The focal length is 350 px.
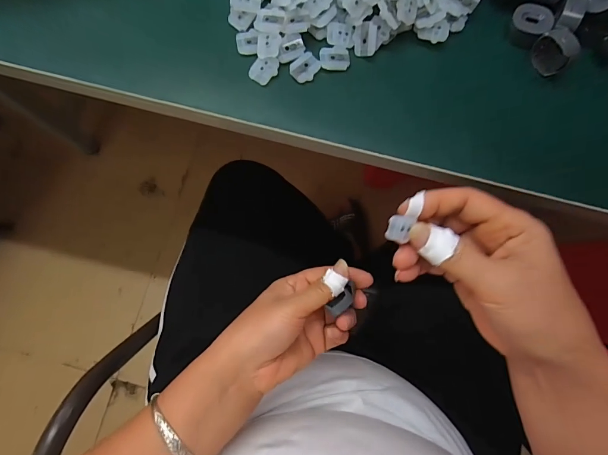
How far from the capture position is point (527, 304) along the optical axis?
0.653ft

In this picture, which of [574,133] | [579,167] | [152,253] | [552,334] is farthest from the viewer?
[152,253]

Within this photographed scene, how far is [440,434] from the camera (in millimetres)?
349

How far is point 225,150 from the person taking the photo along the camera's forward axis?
1.009 meters

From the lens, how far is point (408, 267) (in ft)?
0.765

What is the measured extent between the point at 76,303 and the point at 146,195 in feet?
1.131

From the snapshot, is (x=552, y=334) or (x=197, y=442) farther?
(x=197, y=442)

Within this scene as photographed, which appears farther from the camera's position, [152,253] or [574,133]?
[152,253]

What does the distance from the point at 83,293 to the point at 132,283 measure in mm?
132

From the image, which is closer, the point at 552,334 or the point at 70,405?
the point at 552,334

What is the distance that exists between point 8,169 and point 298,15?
1.263m

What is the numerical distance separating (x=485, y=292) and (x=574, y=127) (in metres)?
0.229

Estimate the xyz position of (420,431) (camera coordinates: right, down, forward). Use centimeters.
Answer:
(11.4, 19.9, 33.9)

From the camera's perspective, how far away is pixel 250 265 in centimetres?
64.2

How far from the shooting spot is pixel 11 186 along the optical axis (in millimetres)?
1116

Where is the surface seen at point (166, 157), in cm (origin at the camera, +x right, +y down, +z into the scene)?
(-39.6, -20.1, 100.1)

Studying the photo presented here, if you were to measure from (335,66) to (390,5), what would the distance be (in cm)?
5.4

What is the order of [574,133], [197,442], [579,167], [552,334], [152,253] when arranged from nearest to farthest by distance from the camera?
[552,334], [197,442], [574,133], [579,167], [152,253]

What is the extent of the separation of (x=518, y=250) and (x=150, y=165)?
1.000 meters

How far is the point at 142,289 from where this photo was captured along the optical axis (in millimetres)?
950

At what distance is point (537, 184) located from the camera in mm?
381

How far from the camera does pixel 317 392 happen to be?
0.349 meters

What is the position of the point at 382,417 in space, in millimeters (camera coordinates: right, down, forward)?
(75, 182, 334)
